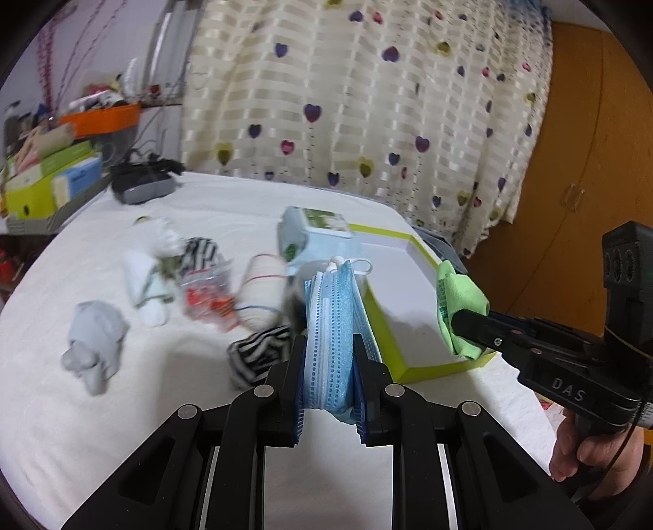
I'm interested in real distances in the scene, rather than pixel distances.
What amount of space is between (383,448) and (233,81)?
0.84m

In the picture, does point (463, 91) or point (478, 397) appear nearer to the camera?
point (478, 397)

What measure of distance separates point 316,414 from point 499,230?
3.706ft

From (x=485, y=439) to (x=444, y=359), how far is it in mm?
246

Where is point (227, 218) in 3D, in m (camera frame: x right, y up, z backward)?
(-0.171, 0.102, -0.407)

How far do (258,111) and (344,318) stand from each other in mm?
724

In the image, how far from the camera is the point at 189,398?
6.62 inches

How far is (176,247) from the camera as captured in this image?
0.21 m

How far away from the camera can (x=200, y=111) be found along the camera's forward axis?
0.51 meters

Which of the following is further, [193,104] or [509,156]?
[509,156]

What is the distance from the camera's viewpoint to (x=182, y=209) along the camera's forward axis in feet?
1.31

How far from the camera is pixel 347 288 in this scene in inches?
4.98

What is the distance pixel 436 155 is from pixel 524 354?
93.0cm

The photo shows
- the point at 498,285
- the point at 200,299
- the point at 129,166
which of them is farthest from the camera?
the point at 498,285

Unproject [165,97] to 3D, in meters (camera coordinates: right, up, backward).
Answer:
(-0.537, 0.599, -0.547)

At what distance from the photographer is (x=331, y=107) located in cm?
63.5

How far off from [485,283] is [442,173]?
1.788 feet

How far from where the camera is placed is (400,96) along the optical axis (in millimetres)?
634

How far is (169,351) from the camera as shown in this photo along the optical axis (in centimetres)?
19.4

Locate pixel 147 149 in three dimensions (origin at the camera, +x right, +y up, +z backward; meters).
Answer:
(-0.604, 0.432, -0.607)

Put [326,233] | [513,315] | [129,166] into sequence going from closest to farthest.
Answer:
[326,233] → [129,166] → [513,315]

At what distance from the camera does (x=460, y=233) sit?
1034 mm

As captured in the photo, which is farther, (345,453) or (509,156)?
(509,156)
